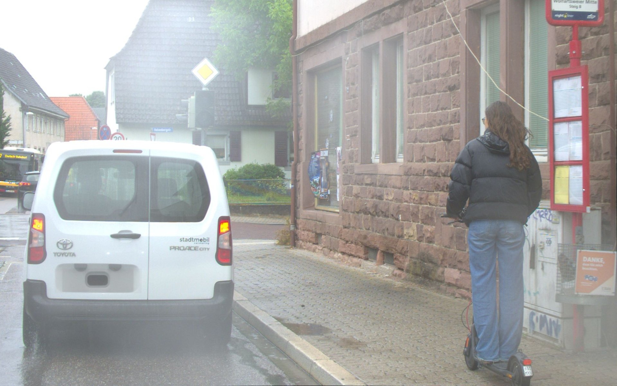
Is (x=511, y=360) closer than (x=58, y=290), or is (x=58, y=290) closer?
(x=511, y=360)

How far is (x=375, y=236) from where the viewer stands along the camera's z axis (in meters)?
15.1

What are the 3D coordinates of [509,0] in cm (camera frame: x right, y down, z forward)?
(195, -180, 1057)

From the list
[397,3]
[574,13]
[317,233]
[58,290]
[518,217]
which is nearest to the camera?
[518,217]

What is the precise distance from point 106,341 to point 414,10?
260 inches

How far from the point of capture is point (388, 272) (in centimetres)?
1458

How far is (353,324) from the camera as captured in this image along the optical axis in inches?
416

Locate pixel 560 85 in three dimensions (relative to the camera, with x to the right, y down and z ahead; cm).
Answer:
(221, -89, 956)

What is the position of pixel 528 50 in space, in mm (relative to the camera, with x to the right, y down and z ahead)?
(2118, -1310, 10489)

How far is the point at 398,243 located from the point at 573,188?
6.03m

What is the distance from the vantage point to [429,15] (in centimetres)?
1297

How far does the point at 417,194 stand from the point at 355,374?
5743 mm

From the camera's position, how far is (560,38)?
373 inches

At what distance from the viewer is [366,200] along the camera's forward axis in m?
15.7

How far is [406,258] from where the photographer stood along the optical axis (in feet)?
45.4

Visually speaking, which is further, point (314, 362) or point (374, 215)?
point (374, 215)

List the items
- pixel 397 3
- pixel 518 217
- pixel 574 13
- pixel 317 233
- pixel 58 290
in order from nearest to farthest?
pixel 518 217 < pixel 574 13 < pixel 58 290 < pixel 397 3 < pixel 317 233

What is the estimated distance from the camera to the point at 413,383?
747 centimetres

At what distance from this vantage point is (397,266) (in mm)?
14497

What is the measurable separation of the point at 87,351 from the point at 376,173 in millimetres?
7013

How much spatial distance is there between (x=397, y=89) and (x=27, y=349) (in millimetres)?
7202

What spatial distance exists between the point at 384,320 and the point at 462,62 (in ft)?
10.2
